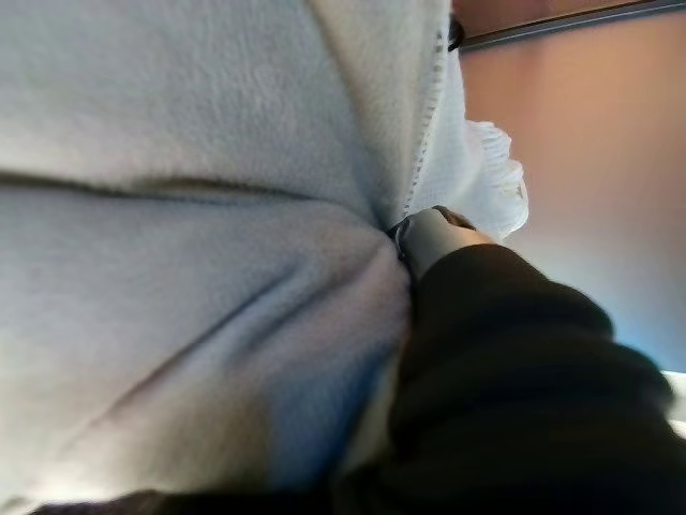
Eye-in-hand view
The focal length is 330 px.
[request] What's the depth of point (508, 35) in this frame?
[reply] 775 millimeters
[request] What depth would a depth sensor at the camera report for point (288, 372)?
[reply] 60 millimeters
[request] How far off is point (285, 263) from whoever took this picture?
[reply] 62 millimeters
[request] point (123, 410) further than 120 millimeters from cam
[reply] no
